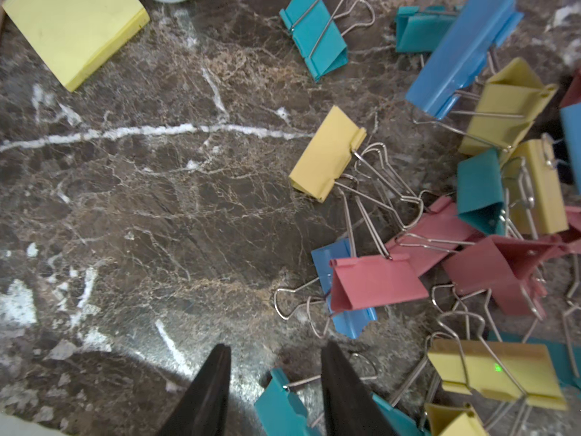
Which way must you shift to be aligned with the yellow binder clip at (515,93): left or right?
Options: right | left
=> right
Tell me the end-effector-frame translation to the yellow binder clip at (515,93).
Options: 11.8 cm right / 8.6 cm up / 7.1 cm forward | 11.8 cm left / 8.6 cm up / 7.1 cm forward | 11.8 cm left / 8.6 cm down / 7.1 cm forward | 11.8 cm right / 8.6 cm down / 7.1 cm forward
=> 11.8 cm right / 8.6 cm up / 7.1 cm forward
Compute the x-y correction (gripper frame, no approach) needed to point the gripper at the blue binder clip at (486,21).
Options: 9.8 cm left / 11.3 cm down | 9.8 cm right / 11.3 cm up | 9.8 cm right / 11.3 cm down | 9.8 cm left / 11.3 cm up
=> 9.8 cm right / 11.3 cm up
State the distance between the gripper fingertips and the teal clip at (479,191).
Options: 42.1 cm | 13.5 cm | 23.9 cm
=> 13.5 cm
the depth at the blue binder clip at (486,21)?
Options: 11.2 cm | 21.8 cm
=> 11.2 cm
